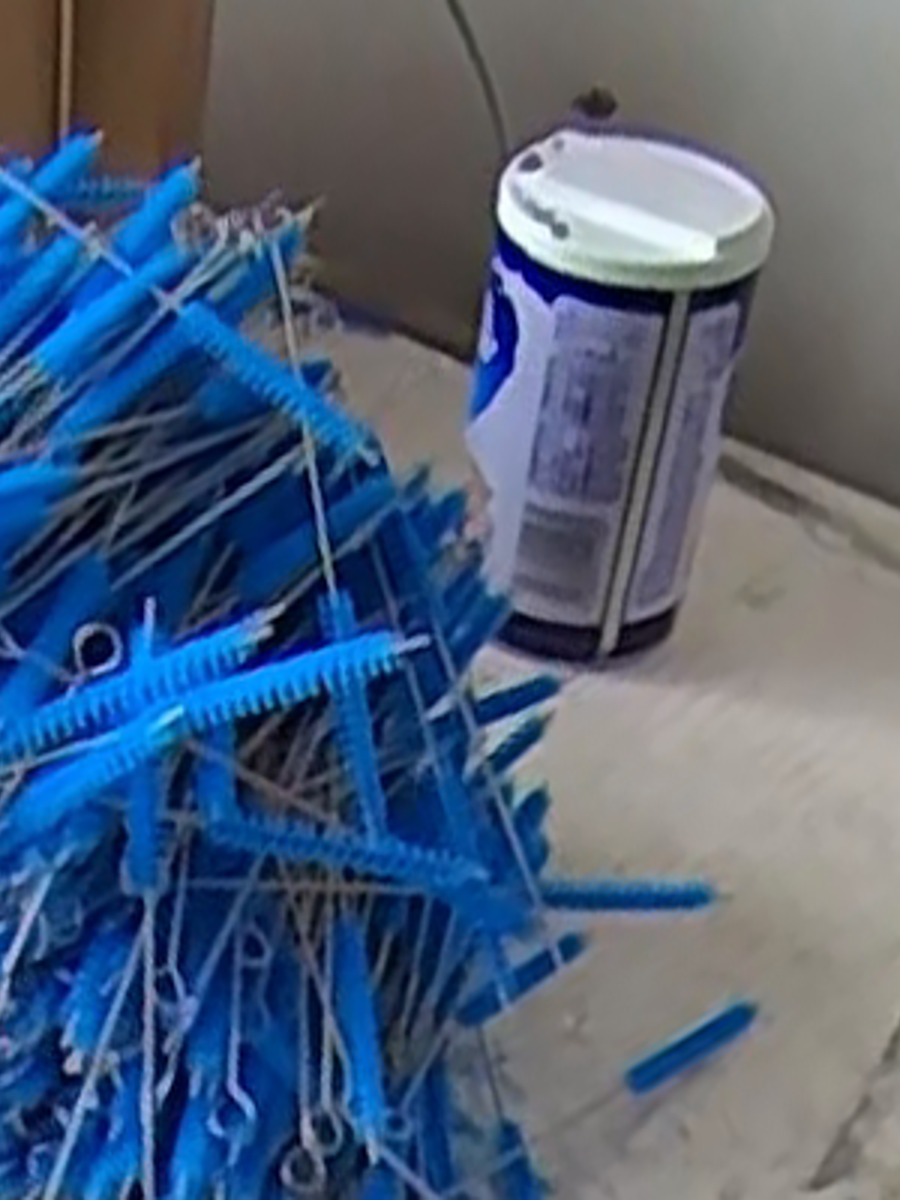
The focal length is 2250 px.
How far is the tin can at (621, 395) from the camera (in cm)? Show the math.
Opposite edges: (659, 137), (532, 653)
True size: about 13.7 cm
Size in the image = sqrt((659 - 532)^2 + (653 - 137)^2) = 531 px
Depth = focal length * true size / size in the image = 2250 * 13.7 / 531 = 58.1 cm
